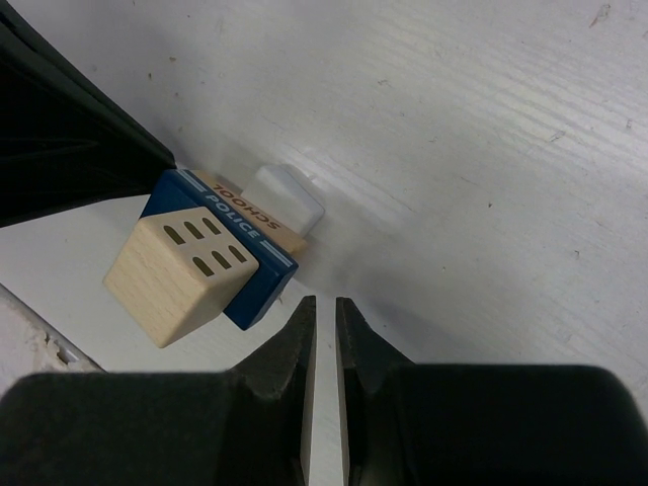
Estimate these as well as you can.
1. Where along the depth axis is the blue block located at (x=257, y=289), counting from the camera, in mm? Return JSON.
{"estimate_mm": 135}
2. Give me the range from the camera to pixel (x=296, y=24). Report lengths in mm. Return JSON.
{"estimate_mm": 156}
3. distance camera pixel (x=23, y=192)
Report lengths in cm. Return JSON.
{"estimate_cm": 13.6}
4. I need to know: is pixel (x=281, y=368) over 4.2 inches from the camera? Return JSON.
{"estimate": false}
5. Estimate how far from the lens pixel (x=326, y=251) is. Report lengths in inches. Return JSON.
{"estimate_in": 6.8}
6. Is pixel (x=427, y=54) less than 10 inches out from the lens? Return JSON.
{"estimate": true}
